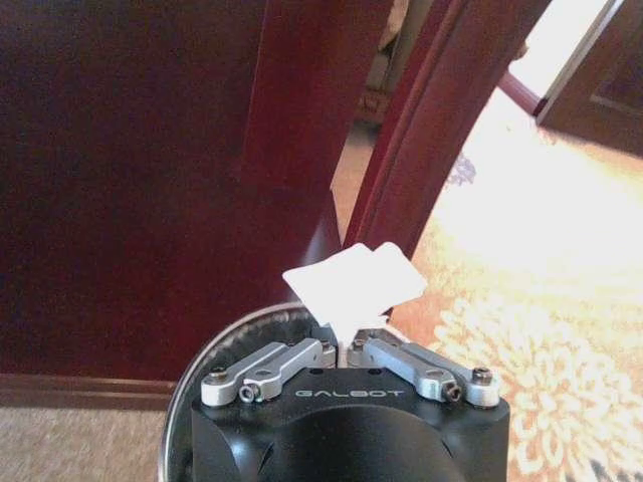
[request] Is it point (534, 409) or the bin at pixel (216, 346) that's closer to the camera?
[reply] The bin at pixel (216, 346)
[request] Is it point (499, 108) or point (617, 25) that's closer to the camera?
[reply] Point (617, 25)
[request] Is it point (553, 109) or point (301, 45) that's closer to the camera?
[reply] Point (301, 45)
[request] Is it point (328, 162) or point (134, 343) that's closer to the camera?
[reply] Point (134, 343)
